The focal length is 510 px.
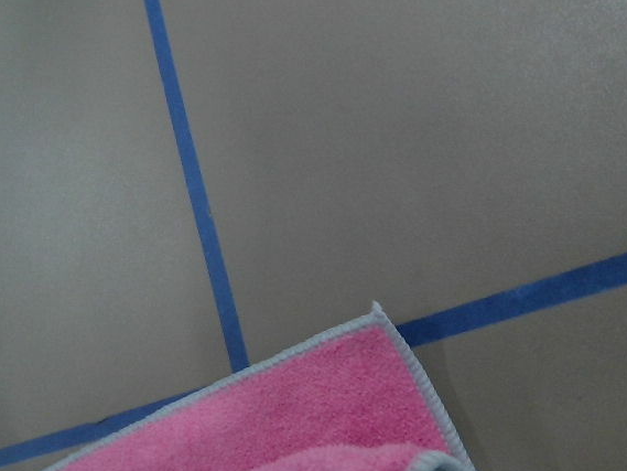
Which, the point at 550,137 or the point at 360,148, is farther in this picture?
the point at 360,148

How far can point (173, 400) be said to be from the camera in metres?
0.249

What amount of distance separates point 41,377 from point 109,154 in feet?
0.442

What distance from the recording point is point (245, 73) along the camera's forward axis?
0.840 ft

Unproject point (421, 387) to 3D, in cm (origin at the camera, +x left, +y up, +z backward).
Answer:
(-4.2, -5.9, -19.5)

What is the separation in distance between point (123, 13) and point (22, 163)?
4.55 inches

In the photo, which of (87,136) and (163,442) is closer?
(163,442)

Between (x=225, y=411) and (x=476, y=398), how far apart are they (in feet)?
0.366

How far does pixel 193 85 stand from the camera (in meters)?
0.270

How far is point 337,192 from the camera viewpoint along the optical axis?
0.225 meters

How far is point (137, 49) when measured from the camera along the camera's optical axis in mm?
293

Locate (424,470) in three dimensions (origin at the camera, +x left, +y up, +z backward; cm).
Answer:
(-3.6, -7.6, -16.3)

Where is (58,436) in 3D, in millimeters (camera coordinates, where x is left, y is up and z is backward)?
(141, -111, -280)

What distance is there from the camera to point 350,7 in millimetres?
234

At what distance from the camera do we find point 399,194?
0.697 ft

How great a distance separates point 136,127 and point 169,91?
0.028 m

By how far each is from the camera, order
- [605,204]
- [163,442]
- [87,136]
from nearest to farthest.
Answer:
[605,204], [163,442], [87,136]

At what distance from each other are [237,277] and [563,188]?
5.69 inches

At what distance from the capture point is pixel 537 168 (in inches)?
7.47

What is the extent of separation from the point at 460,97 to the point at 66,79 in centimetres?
24.3

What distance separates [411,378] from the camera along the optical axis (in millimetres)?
197

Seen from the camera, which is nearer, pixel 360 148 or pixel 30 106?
pixel 360 148

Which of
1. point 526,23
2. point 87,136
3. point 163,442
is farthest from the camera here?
point 87,136
